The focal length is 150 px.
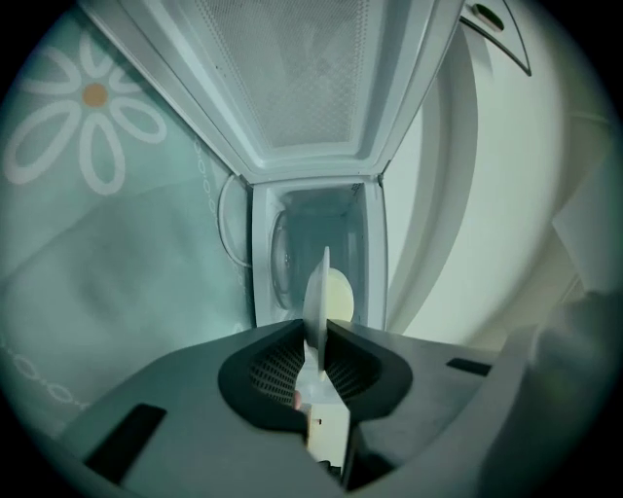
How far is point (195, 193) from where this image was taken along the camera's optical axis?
14.5 centimetres

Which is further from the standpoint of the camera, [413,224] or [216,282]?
[413,224]

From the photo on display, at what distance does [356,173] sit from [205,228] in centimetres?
24.4

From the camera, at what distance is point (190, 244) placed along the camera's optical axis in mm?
143

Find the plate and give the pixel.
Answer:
[315,297]

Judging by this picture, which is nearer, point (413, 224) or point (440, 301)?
point (413, 224)

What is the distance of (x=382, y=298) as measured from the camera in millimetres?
234

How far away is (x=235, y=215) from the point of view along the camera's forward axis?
23.3cm

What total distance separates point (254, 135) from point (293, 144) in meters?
0.053

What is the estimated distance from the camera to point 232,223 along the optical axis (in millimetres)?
225

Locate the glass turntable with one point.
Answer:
(282, 263)

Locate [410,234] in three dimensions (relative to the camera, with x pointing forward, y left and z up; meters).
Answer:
(0.668, -0.503, 0.072)

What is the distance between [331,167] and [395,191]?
1.631 ft

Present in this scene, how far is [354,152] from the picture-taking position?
18.5cm

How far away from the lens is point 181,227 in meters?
0.130

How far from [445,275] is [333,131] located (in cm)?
85.3

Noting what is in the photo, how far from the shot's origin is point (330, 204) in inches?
16.46

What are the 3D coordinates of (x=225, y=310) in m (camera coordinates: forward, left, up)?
(0.196, 0.131, -0.094)

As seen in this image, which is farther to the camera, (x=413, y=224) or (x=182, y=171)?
(x=413, y=224)
